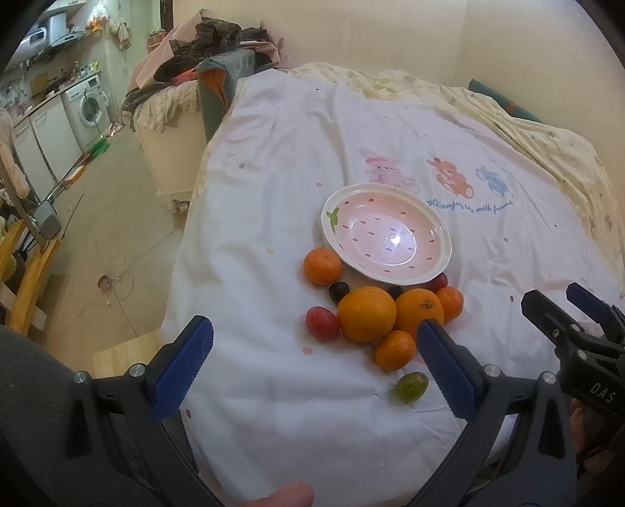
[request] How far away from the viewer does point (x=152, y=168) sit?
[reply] 78.7 centimetres
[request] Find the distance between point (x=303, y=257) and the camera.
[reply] 29.9 centimetres
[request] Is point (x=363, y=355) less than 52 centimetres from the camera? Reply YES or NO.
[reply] YES
